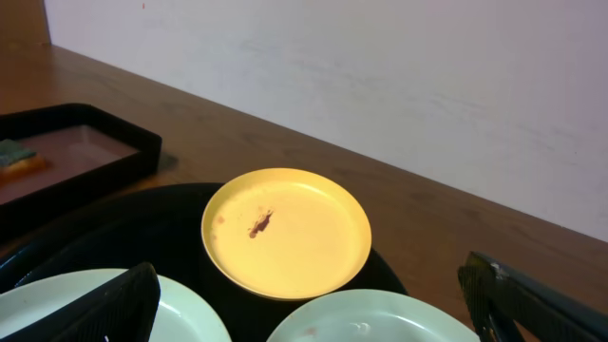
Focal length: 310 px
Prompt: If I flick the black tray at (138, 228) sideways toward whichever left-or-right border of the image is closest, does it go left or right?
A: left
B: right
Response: A

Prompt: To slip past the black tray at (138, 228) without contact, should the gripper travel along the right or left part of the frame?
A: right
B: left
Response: A

